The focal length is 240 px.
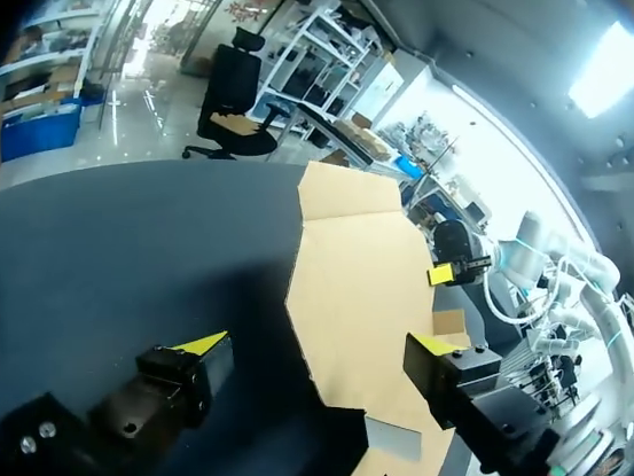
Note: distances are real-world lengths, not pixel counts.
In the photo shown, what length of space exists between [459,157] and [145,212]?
4.895 metres

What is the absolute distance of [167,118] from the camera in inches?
76.21

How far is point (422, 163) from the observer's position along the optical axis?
13.592ft

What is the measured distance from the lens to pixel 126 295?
0.168 meters

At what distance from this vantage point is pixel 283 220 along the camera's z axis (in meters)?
0.391

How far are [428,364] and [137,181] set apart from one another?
375 mm

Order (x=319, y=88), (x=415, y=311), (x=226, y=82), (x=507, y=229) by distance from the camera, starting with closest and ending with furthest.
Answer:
(x=415, y=311) < (x=226, y=82) < (x=319, y=88) < (x=507, y=229)

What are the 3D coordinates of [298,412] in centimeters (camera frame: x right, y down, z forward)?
(-1.8, 16.3, 18.3)

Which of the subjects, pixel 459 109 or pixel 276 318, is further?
pixel 459 109

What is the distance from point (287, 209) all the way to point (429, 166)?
174.18 inches

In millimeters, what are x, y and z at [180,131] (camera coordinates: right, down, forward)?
(-1304, -1047, 1887)

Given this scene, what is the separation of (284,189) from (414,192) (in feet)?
13.274

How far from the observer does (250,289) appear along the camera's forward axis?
0.854 ft

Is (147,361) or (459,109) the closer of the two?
(147,361)

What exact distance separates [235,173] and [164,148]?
1.732 meters

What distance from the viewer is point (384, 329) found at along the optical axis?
19.8cm

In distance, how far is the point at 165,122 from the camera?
1.869m

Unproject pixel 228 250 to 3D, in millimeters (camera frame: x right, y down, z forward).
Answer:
(-109, 15, 283)

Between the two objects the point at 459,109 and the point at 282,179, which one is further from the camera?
the point at 459,109

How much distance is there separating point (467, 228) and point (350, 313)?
306mm

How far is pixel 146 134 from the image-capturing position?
1587mm

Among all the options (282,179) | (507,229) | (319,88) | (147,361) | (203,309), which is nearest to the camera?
(147,361)

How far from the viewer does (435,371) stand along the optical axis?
2.91 inches
